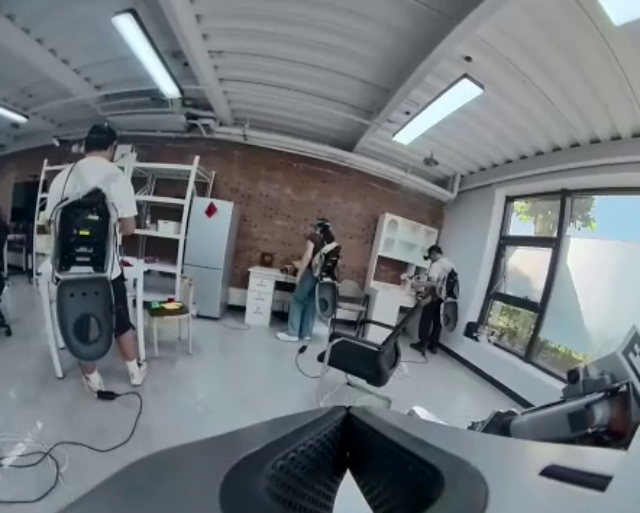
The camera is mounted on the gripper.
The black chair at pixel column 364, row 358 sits 118 cm from the camera.
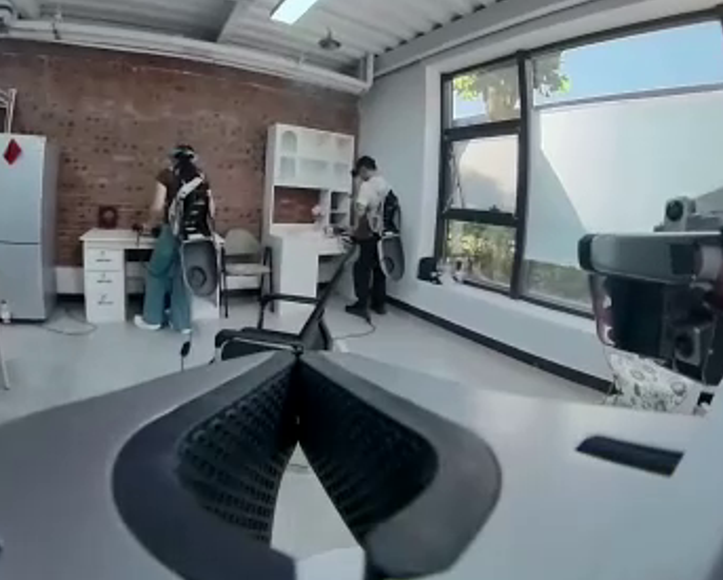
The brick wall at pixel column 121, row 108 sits 207 cm from the camera.
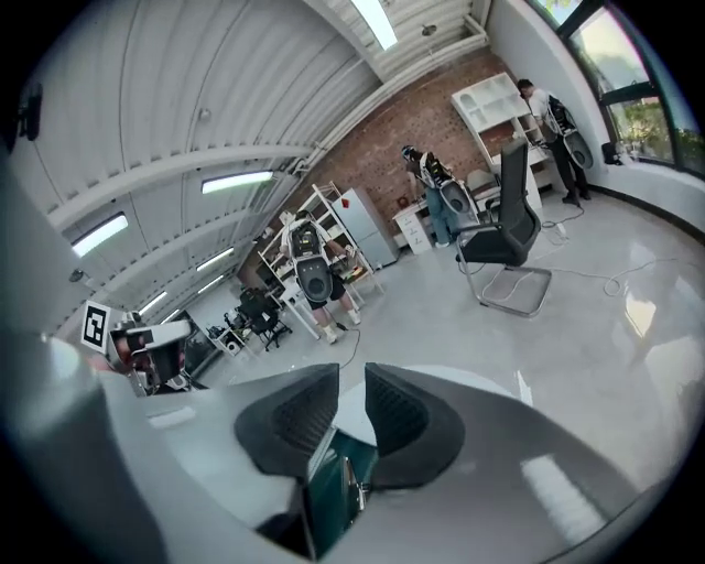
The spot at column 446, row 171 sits 164 cm from the camera.
